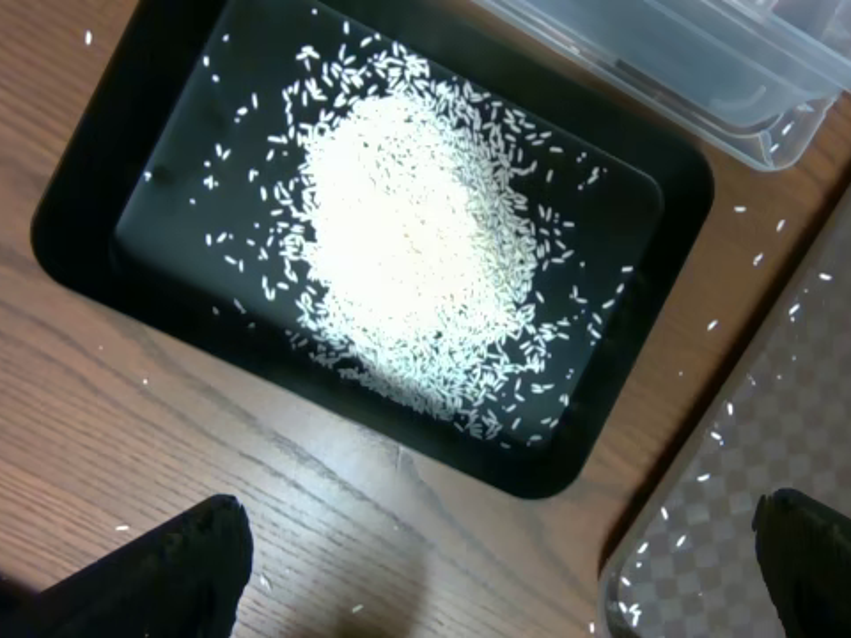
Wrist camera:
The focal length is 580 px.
Q1. How far does the TCP still need to travel forward to reach the level of the black tray near [117, 240]? Round it. Tell me briefly.
A1. Approximately 8 inches.

Q2. Is the black tray near [117, 240] on the gripper's right or left side? Answer in a sentence.
A2. For the black tray near [117, 240], it's left.

